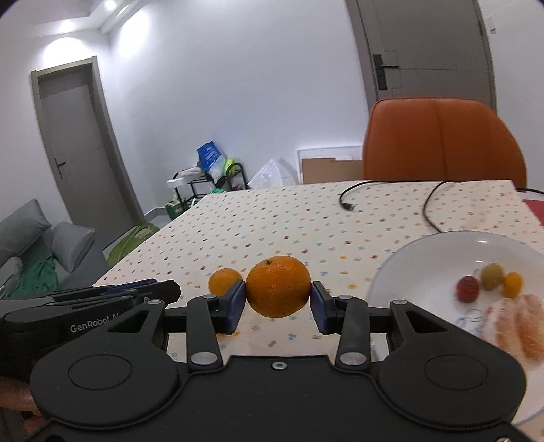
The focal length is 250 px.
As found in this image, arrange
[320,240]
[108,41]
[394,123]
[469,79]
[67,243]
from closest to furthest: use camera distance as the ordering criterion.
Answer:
[320,240] → [394,123] → [469,79] → [67,243] → [108,41]

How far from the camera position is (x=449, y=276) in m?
0.21

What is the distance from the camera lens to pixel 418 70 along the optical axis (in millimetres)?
1160

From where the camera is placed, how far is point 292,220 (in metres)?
0.41

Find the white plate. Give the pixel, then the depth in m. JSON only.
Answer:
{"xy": [425, 252], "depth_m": 0.222}

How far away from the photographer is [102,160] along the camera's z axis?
221.8 centimetres

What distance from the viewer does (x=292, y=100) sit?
1591 millimetres

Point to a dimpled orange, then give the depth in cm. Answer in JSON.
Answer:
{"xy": [278, 286], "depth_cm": 12.5}

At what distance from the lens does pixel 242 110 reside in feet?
5.79

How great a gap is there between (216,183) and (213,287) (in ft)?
5.62

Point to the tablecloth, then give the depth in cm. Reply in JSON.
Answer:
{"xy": [272, 224], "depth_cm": 40.9}

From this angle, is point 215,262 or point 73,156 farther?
point 73,156

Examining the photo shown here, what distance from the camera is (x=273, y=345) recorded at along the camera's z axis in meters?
0.21

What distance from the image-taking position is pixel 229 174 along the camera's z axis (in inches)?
74.02

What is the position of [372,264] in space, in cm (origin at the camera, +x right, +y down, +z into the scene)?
(10.6, 4.5, 27.2)

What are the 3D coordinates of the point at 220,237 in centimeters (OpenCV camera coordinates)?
(-9.9, 2.1, 41.3)

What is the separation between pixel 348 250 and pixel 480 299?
0.17 m

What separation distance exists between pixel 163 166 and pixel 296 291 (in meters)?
2.62

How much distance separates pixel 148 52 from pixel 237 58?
1044 mm

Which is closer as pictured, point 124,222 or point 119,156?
point 119,156
